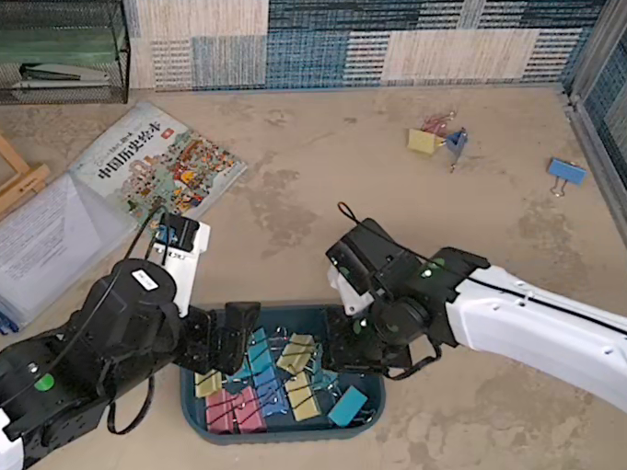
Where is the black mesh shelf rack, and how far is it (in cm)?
(52, 33), 110.5 cm
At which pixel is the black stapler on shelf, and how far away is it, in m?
(31, 71), 1.124 m
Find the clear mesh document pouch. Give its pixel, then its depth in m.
(20, 272), 1.005 m
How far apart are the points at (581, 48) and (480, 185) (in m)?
0.33
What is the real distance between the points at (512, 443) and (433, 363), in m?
0.26
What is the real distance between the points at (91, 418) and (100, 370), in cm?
3.9
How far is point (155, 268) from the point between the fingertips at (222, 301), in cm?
18.8
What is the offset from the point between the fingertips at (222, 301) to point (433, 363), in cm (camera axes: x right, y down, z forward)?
21.0, 4.9, -6.3
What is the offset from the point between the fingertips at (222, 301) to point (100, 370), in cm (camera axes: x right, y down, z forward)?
-9.7, 1.3, -20.7
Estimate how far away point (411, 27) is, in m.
1.17
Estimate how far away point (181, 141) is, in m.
1.14
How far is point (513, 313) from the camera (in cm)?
56.3
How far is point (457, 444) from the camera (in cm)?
85.7
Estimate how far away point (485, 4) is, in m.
1.14
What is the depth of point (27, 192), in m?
1.05
